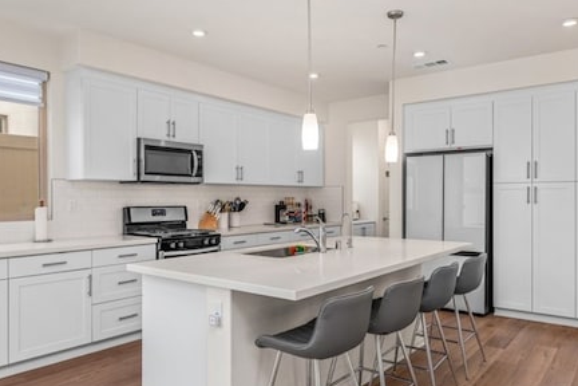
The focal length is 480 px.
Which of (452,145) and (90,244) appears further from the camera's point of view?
(452,145)

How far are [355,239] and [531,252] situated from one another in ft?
6.31

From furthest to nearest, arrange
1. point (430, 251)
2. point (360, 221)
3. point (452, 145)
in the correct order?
1. point (360, 221)
2. point (452, 145)
3. point (430, 251)

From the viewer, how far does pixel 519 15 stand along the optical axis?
144 inches

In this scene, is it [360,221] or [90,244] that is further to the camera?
[360,221]

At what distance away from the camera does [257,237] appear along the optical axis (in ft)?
17.0

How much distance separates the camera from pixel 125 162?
4251 mm

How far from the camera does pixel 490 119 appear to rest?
16.1 ft

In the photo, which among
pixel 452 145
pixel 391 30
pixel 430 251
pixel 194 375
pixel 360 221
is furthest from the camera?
pixel 360 221

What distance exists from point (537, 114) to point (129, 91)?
12.6ft

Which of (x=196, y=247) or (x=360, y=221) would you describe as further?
(x=360, y=221)

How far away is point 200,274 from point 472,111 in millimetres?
3835

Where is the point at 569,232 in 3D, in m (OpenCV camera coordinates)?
(2.63, 0.37, 4.43)

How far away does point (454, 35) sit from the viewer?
4087mm

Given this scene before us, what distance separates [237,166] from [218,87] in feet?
2.86

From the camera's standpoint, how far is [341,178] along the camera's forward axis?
6.78m

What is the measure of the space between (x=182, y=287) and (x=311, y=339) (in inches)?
30.1

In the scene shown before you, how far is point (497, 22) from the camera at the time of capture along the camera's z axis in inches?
149

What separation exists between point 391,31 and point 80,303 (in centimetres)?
326

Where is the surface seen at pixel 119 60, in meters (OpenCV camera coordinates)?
(-1.46, -1.13, 4.20)

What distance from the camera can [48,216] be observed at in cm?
403

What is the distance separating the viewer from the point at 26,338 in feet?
10.7

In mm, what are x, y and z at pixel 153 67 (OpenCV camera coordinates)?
(-1250, -1146, 4468)
